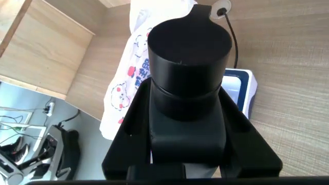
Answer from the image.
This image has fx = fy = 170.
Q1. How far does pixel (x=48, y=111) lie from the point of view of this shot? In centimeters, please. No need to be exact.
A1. Approx. 215 cm

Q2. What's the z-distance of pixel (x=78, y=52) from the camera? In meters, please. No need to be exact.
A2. Approx. 0.76 m

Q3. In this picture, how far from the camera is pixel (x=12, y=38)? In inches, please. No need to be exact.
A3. Approx. 23 in

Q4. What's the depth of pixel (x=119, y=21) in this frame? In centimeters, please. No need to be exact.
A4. Approx. 68 cm

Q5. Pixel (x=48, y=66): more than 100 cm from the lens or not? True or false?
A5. False

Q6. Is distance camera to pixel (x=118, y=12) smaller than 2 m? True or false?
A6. True

